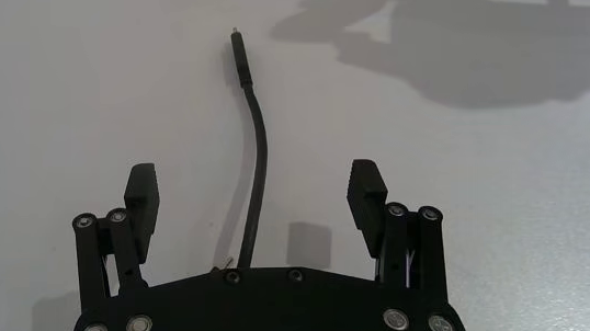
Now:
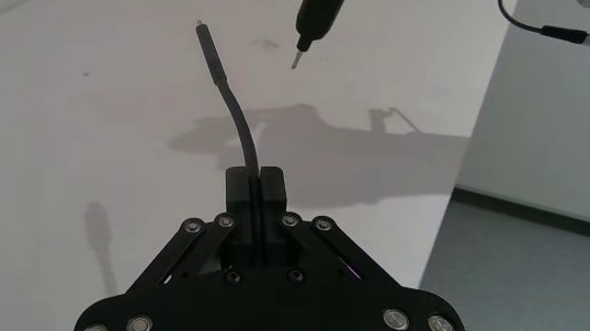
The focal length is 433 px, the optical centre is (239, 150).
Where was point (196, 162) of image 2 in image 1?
[307, 53]
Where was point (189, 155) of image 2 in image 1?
[295, 45]
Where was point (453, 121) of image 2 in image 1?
out of view
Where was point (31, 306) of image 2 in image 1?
hidden
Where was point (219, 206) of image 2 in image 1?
[345, 107]
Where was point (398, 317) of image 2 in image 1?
on the gripper
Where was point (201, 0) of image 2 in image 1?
out of view
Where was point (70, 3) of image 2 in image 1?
out of view
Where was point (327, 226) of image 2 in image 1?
on the gripper
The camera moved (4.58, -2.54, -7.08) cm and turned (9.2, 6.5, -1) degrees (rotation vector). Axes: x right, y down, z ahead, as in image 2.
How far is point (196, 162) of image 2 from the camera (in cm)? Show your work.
In image 1: (307, 53)
Lens distortion: small
With the camera's turn undone = (307, 53) rotated by (-9.2, -6.5, 1) degrees = (257, 126)
Shift in x = 257 − 196 = 61 px
Pixels from centre = 257 − 239 = 18 px
Depth = (focal length × move right − pixels from centre × move ahead) / shift = (433 × 4.58 − 18 × (-7.08)) / 61 = (1983.14 − (-127.44)) / 61 = 2110.58 / 61 = 34.6 cm
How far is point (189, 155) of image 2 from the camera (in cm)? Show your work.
In image 1: (295, 45)
Lens distortion: small
With the camera's turn undone = (295, 45) rotated by (-9.2, -6.5, 1) degrees = (246, 118)
Shift in x = 246 − 189 = 57 px
Pixels from centre = 246 − 239 = 7 px
Depth = (focal length × move right − pixels from centre × move ahead) / shift = (433 × 4.58 − 7 × (-7.08)) / 57 = (1983.14 − (-49.56)) / 57 = 2032.7 / 57 = 35.7 cm
